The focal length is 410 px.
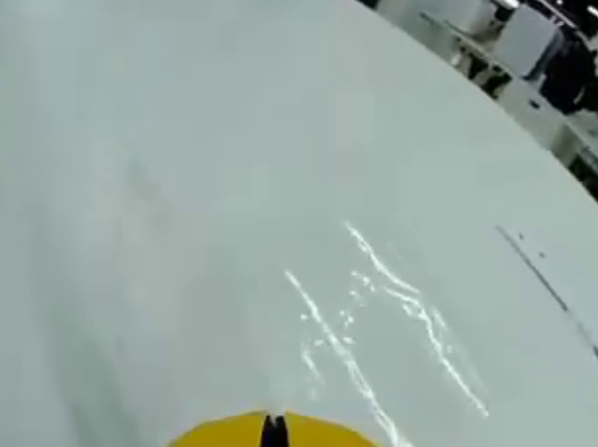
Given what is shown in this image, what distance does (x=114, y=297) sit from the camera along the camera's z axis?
18.4cm

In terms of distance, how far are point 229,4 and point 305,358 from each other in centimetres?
59.4

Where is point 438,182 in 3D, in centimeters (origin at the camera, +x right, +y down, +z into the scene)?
(15.5, -4.4, 43.8)

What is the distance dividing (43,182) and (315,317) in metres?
0.179

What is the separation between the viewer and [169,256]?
0.217 m

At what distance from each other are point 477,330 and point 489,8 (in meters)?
2.465

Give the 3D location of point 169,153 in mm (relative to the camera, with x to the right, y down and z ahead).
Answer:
(-91, -49, 277)

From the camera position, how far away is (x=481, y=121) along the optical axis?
75.1 centimetres

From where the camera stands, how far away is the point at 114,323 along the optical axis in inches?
6.90

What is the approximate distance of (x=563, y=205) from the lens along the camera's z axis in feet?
2.096

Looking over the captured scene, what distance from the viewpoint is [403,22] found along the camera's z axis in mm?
2315

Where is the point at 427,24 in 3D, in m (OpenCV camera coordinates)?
(0.834, -1.256, 2.326)

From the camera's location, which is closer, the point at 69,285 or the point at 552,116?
the point at 69,285

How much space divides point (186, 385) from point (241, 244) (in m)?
0.098

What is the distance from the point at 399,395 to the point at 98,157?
23.6 centimetres

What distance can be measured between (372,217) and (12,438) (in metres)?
0.286

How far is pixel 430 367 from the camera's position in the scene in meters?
0.241

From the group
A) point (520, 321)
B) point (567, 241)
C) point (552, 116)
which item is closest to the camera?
point (520, 321)

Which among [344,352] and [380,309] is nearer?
[344,352]

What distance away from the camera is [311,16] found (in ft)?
2.486

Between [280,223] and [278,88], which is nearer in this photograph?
[280,223]

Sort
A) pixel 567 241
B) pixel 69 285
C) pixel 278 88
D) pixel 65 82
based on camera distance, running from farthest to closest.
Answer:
pixel 567 241, pixel 278 88, pixel 65 82, pixel 69 285

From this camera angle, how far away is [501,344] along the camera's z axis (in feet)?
0.942
